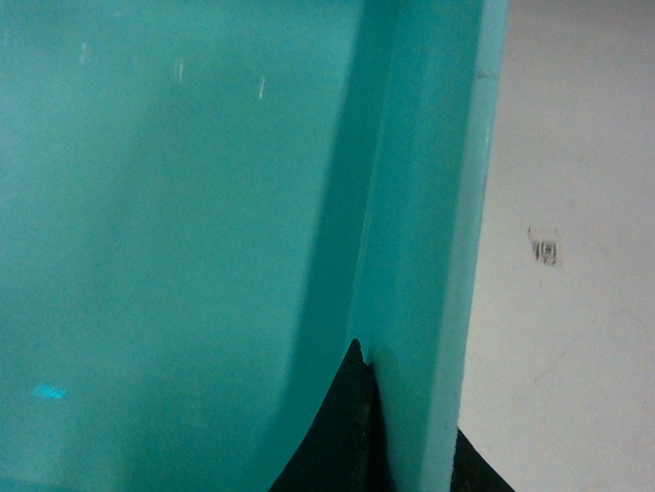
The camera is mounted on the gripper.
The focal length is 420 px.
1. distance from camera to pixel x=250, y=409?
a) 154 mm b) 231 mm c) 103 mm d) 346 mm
a
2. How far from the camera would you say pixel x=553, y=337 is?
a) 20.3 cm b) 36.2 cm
a
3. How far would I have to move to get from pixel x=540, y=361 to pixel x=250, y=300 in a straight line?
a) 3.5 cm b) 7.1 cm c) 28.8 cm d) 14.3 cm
d
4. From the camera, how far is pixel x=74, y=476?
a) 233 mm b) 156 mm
b
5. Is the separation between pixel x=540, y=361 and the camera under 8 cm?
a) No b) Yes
a
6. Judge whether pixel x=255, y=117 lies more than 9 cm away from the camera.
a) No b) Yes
b
